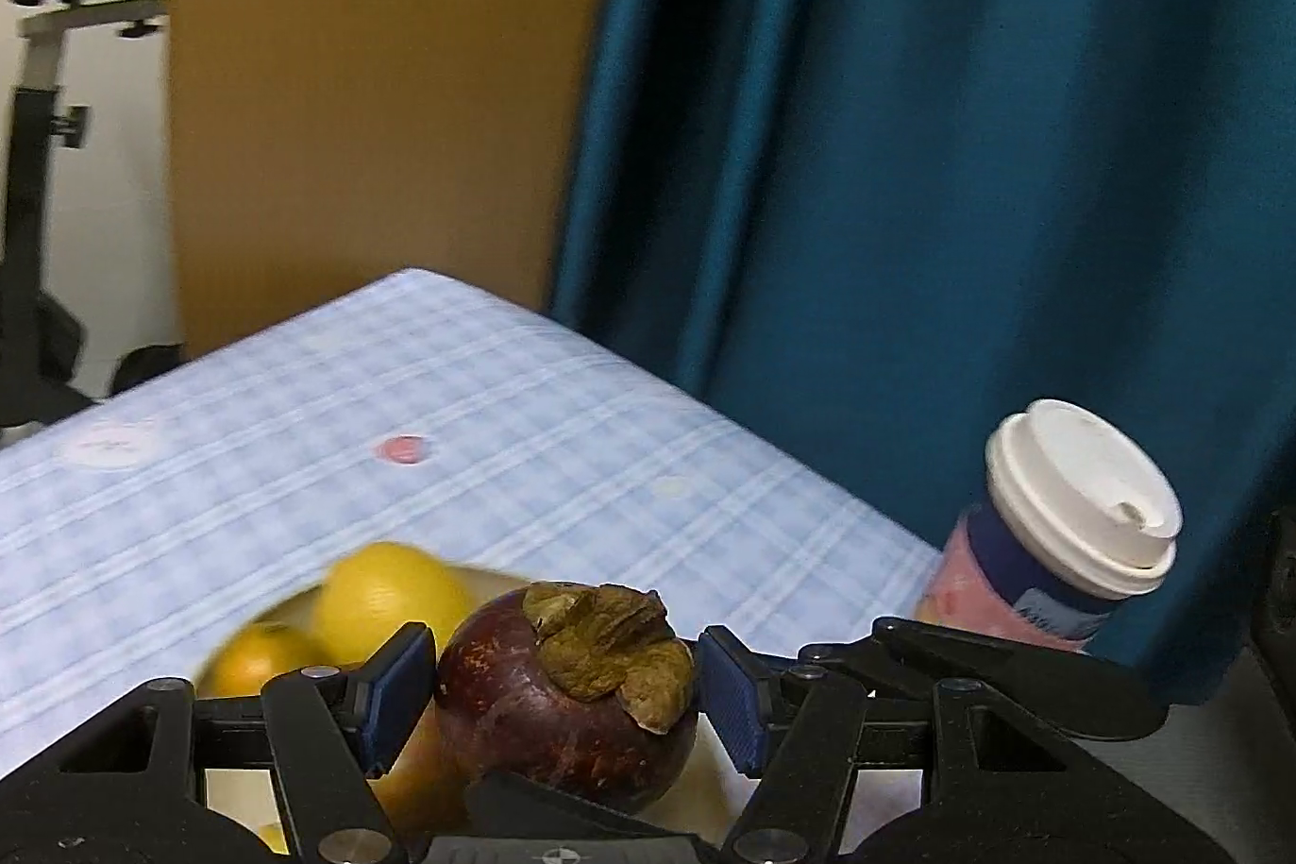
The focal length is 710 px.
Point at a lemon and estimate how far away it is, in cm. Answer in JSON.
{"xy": [384, 585], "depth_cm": 21.0}
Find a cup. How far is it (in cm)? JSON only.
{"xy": [1076, 521], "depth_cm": 16.8}
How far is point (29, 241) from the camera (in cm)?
63.2
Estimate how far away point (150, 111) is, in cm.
81.8
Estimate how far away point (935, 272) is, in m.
0.372
